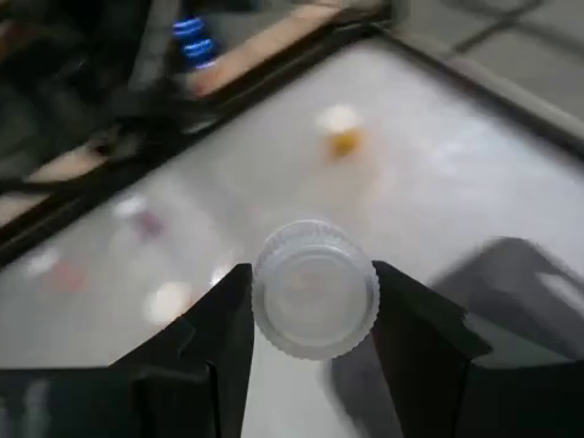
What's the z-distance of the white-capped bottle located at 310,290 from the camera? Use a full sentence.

The range from the camera to the white-capped bottle located at 310,290 is 3.6 inches.

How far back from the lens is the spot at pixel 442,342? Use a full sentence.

The spot at pixel 442,342 is at a depth of 2.7 inches.

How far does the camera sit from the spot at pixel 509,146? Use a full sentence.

The spot at pixel 509,146 lies at roughly 17.5 inches from the camera.

